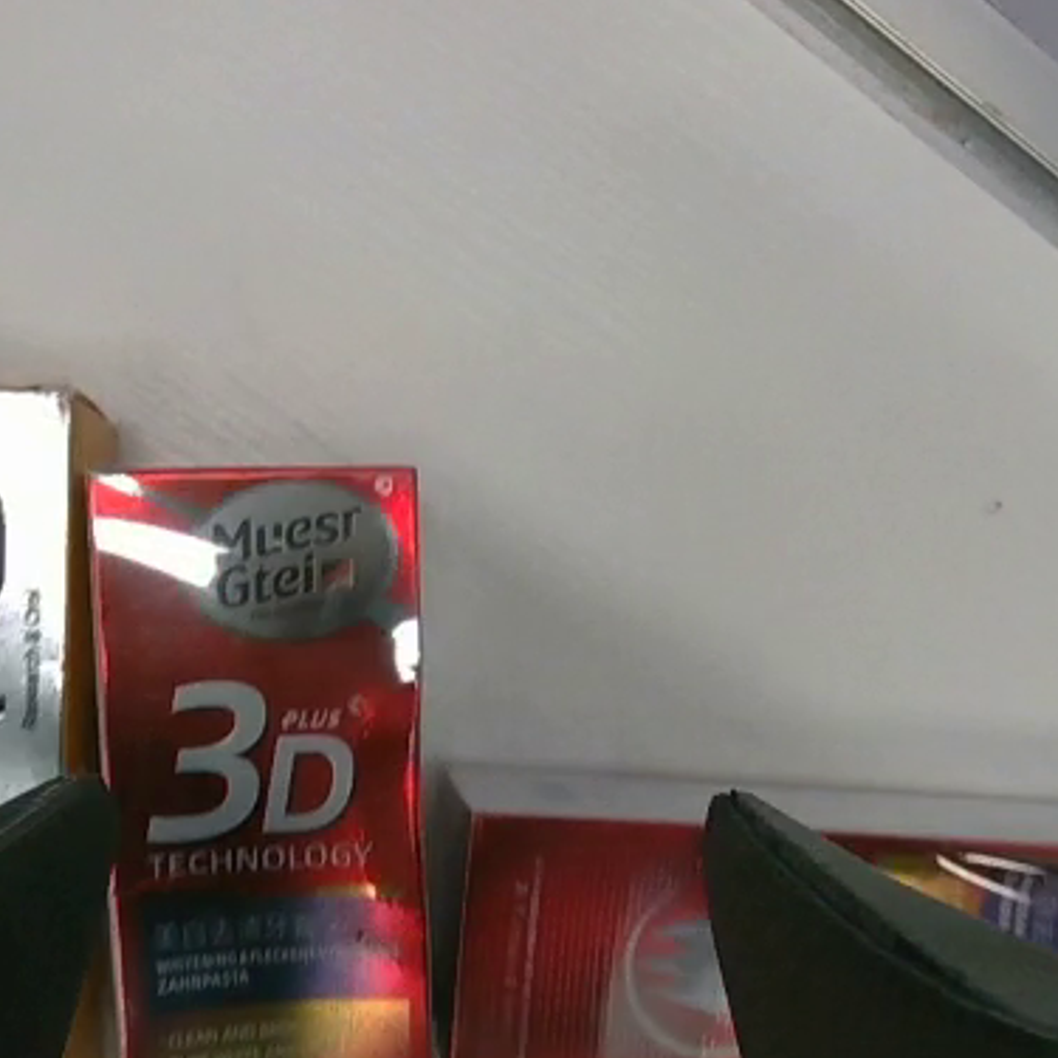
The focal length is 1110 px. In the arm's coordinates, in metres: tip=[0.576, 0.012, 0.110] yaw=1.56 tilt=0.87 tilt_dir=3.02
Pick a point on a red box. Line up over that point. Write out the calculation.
Red box: at (591, 994)
Going straight down, the gripper lands at: (381, 774)
Offset right in the picture ≈ 0.038 m
Offset up in the picture ≈ -0.041 m
Picture right, in the arm's axes = (cos(yaw), sin(yaw)) = (cos(1.56), sin(1.56)) = (0.011, 1.000)
Picture up, in the arm's axes = (-sin(yaw), cos(yaw)) = (-1.000, 0.011)
Move = offset right · picture right + offset up · picture up = 0.038 · (0.011, 1.000) + (-0.041) · (-1.000, 0.011) = (0.041, 0.038) m
Goal = tip + move = (0.576, 0.012) + (0.041, 0.038) = (0.617, 0.050) m
Length of the move = √(0.041² + 0.038²) = 0.056 m
Already lined up (within 0.02 m)? 0.056 ≥ 0.02, so no
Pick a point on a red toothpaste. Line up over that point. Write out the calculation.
Red toothpaste: at (258, 588)
Going straight down, the gripper lands at: (381, 774)
Offset right in the picture ≈ -0.021 m
Offset up in the picture ≈ 0.032 m
Picture right, in the arm's axes = (cos(yaw), sin(yaw)) = (cos(1.56), sin(1.56)) = (0.011, 1.000)
Picture up, in the arm's axes = (-sin(yaw), cos(yaw)) = (-1.000, 0.011)
Move = offset right · picture right + offset up · picture up = -0.021 · (0.011, 1.000) + 0.032 · (-1.000, 0.011) = (-0.032, -0.021) m
Goal = tip + move = (0.576, 0.012) + (-0.032, -0.021) = (0.544, -0.009) m
Length of the move = √((-0.032)² + (-0.021)²) = 0.038 m
Already lined up (within 0.02 m)? 0.038 ≥ 0.02, so no
